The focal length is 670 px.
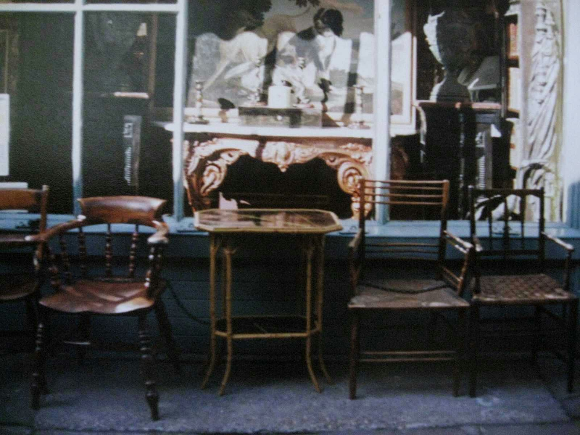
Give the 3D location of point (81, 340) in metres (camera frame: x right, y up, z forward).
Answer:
(-1.24, -0.73, 4.02)

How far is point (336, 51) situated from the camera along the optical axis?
16.5 feet

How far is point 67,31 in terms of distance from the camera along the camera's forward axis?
4.20 m

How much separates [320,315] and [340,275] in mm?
512

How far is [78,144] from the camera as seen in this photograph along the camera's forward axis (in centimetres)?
421

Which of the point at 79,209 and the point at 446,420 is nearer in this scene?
the point at 446,420

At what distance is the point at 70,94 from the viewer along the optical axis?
423 centimetres

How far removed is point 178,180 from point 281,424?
66.0 inches

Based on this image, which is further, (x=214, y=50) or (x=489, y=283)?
(x=214, y=50)

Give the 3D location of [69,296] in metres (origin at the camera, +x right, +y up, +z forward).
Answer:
(-1.14, -0.41, 3.48)

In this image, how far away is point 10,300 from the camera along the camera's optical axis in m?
3.51

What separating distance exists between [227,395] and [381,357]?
41.9 inches

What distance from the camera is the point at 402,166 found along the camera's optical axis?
4.31 meters

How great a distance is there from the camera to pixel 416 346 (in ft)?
14.0

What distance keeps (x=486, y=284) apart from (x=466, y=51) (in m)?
1.58

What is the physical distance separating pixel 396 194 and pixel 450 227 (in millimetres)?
439

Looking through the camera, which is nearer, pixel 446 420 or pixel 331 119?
pixel 446 420

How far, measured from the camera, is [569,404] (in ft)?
11.9

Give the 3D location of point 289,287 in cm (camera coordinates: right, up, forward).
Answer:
(0, -44, 419)

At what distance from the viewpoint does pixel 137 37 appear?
423cm

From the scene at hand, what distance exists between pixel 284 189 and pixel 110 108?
3.99 ft
